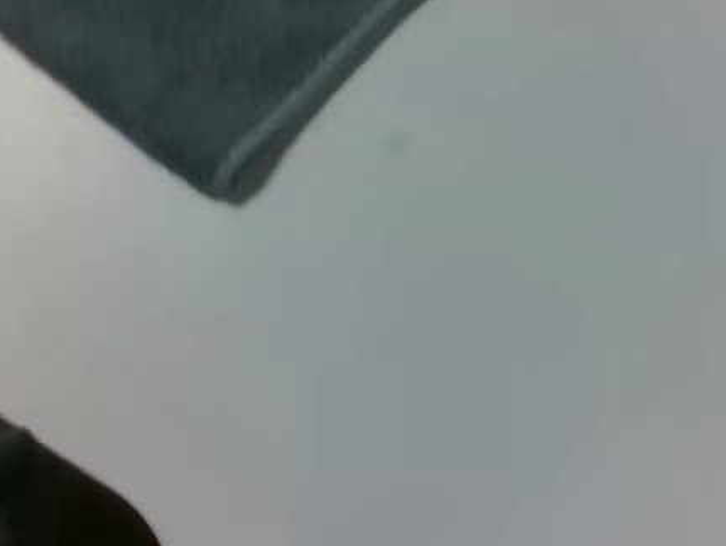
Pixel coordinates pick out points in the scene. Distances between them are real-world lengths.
Straight-line distance, the spot at pixel (596, 496) to the spot at pixel (649, 137): 13.5 centimeters.
Straight-line distance, the spot at pixel (493, 181) to the spot at pixel (53, 112): 16.2 centimeters.
Straight-line distance, the spot at pixel (181, 435) to the spot at pixel (487, 158): 14.8 centimeters.
In this image, the depth of the spot at pixel (649, 137) is roughly 38.9 centimeters.
The spot at pixel (53, 112) lies at roughly 37.7 centimeters from the camera.
In camera coordinates, the spot at pixel (487, 158) has a depth of 38.3 centimeters.
The range from the camera to the spot at pixel (637, 251) is 37.8 centimeters.
The z-distance from the camera to the spot at pixel (596, 496) is 35.8 centimeters.
